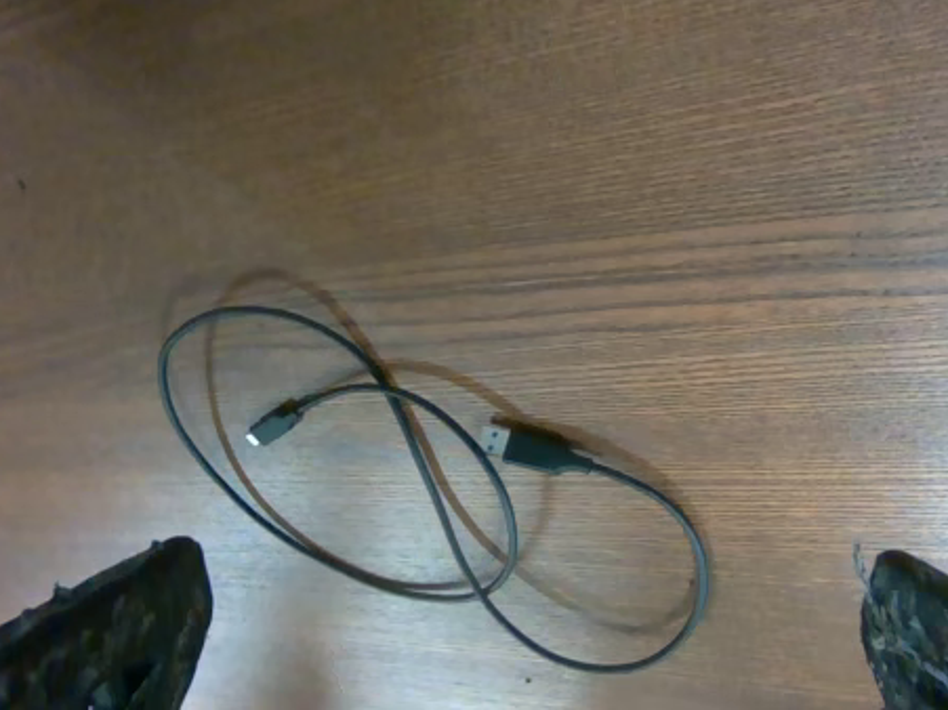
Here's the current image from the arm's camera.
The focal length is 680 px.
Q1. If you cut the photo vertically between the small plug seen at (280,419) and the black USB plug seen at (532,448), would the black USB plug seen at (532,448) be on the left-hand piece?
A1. No.

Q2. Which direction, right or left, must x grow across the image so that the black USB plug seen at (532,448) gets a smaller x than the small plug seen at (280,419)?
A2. Left.

